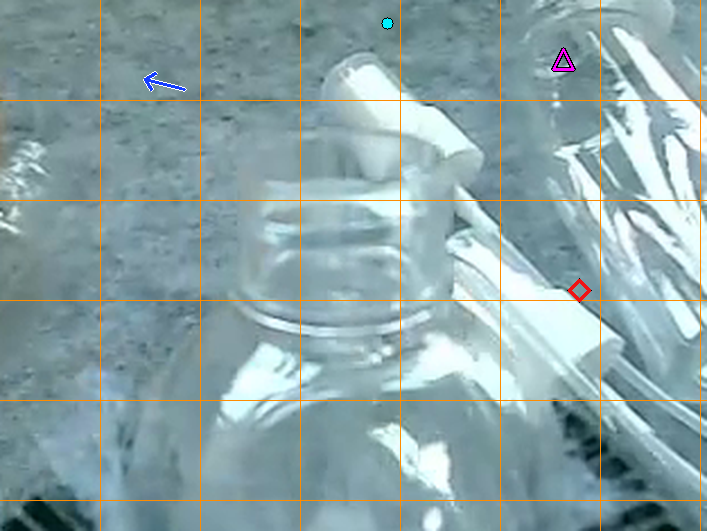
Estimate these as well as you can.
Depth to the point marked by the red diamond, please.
Somewhere near 9.5 inches.
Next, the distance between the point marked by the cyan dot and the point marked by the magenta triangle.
Around 2.0 inches.
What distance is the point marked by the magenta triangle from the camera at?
11.5 inches or so.
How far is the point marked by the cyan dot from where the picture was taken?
Estimated at 11.7 inches.
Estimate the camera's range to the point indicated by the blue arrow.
Around 10.9 inches.
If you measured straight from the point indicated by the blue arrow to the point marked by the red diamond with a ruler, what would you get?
About 5.0 inches.
